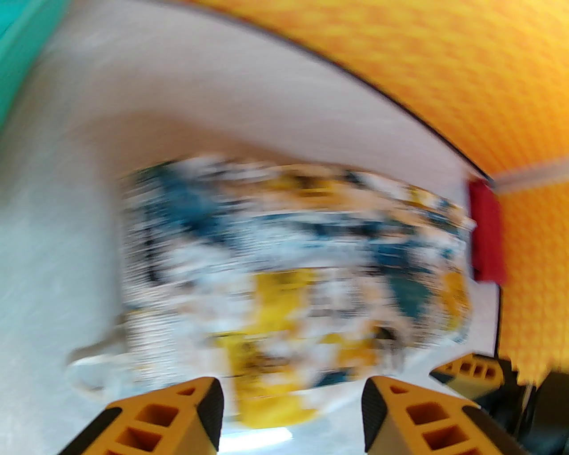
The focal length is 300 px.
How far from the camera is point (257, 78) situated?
28.0cm

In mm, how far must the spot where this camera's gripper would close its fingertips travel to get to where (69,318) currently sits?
165

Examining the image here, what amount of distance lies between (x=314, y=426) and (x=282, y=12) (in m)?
0.467

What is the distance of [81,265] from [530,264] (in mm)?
904

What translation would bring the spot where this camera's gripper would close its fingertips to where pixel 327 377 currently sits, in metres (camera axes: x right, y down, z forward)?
(0.041, 0.070, 0.133)

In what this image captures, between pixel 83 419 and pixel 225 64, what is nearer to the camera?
pixel 83 419

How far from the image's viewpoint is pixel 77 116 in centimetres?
17.7

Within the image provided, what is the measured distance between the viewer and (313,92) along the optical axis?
0.323m

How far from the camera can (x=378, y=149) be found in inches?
14.83

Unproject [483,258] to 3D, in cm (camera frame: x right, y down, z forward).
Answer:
(40.1, 4.4, 49.5)

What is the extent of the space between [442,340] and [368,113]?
316 mm

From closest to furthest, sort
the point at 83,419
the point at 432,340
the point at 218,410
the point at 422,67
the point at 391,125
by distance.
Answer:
the point at 218,410 → the point at 83,419 → the point at 432,340 → the point at 422,67 → the point at 391,125

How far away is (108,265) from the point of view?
18.6cm

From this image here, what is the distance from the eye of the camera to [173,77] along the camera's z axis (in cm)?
22.8

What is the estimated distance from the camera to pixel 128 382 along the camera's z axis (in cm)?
17.9

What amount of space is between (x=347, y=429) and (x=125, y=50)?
1.531ft

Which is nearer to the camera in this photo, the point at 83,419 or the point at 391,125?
the point at 83,419

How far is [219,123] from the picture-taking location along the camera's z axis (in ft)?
0.821

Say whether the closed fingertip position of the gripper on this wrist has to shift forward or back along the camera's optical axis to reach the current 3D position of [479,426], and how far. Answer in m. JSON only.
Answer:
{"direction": "back", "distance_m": 0.044}

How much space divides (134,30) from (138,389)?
1.060 feet

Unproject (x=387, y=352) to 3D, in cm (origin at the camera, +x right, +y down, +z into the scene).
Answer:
(10.1, 11.3, 26.3)

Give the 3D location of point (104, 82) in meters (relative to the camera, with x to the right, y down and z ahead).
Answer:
(-0.154, -0.133, 0.191)

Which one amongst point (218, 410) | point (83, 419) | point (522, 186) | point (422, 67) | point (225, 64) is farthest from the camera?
point (522, 186)

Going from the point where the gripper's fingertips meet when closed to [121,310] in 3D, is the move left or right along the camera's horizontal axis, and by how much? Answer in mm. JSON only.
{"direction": "left", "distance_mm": 113}

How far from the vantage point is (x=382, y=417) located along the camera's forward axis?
6.7cm

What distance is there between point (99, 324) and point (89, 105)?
0.173 m

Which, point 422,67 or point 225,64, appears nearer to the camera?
point 225,64
